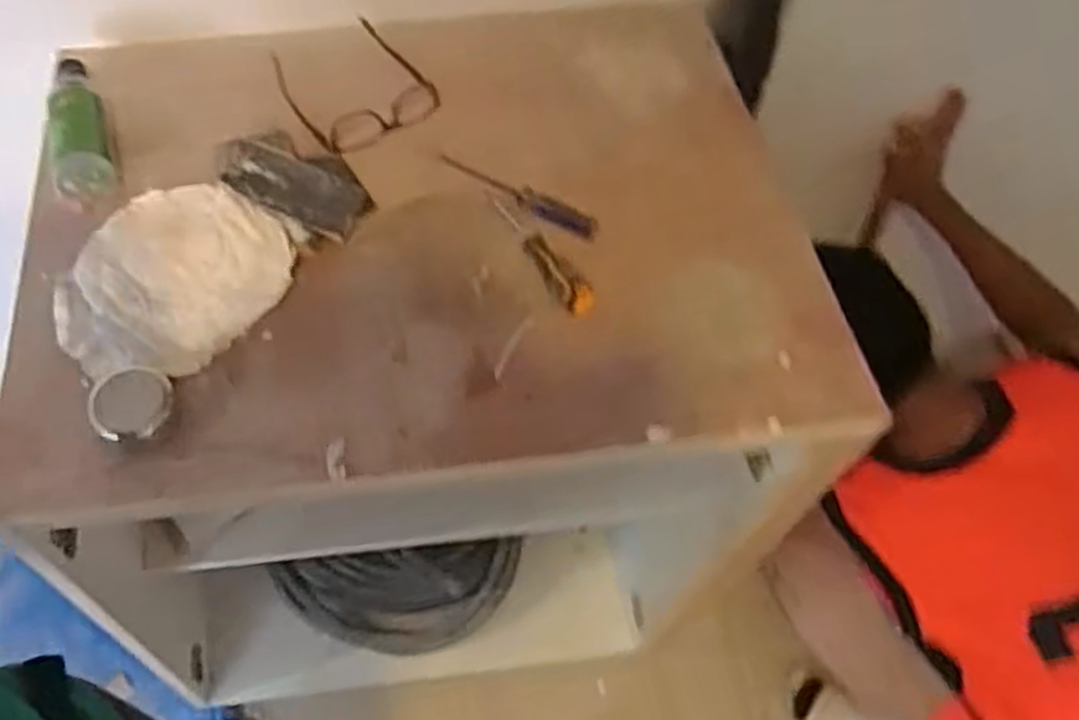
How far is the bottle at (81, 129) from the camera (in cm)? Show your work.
Endpoints: (63, 58), (89, 200)
Actual span ≈ 14.5 cm
Apparent span = √((89 - 63)² + (200 - 58)²) = 144 px
Focal length ≈ 860 px
Depth = focal length · actual span / apparent span = 860 · 14.5 / 144 = 86.6 cm
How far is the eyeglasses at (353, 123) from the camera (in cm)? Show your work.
Endpoints: (298, 121), (417, 66)
Actual span ≈ 14.3 cm
Apparent span = √((417 - 298)² + (121 - 66)²) = 131 px
Depth = focal length · actual span / apparent span = 860 · 14.3 / 131 = 93.9 cm
